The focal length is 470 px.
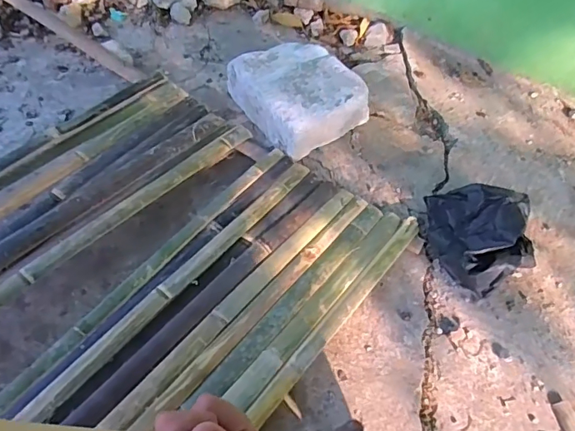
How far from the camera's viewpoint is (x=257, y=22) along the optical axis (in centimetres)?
114.5

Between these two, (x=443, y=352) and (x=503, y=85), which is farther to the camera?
(x=503, y=85)

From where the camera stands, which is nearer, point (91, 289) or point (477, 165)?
point (91, 289)

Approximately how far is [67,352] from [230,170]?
408 millimetres

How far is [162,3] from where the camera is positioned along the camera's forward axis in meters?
1.136

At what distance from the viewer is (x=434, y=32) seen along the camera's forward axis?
106.7cm

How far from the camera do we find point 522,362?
719 mm

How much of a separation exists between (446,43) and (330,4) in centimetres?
31.1

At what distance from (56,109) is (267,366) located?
0.692m

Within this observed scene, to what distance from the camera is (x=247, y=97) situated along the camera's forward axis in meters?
0.909

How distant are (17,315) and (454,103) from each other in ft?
2.908

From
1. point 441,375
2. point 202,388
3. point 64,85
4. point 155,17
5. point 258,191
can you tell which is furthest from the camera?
point 155,17

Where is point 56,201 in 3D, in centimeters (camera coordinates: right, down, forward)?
(-36.3, -2.2, 74.5)

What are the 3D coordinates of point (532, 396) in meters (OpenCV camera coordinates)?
(0.360, 0.266, 0.695)

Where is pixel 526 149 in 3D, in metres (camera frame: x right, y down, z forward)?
(0.469, -0.130, 0.931)

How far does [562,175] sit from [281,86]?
0.561 meters

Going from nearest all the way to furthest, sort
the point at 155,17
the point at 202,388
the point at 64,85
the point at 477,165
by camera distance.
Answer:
the point at 202,388
the point at 477,165
the point at 64,85
the point at 155,17

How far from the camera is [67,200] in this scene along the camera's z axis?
2.421 ft

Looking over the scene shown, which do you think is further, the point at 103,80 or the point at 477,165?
the point at 103,80

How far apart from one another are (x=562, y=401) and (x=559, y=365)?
0.053m

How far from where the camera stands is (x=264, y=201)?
31.38 inches

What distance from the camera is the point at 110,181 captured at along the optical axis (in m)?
0.773

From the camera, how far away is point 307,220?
0.793m
